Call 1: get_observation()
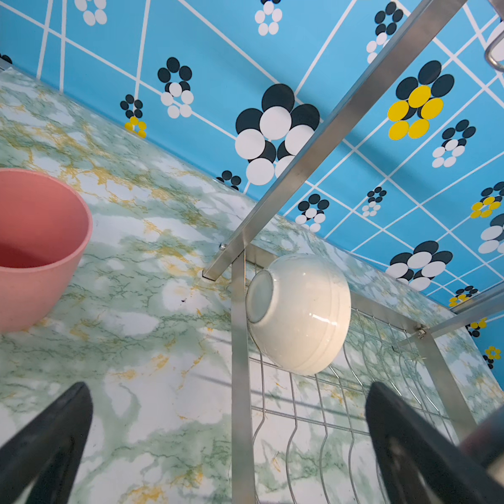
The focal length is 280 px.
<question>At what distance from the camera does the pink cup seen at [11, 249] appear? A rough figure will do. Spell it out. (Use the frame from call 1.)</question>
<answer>twenty-three centimetres</answer>
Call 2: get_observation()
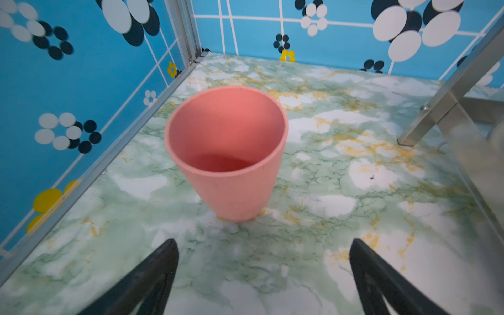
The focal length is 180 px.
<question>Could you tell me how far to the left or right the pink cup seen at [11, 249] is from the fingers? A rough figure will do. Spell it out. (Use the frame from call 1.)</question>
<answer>seventeen centimetres left</answer>
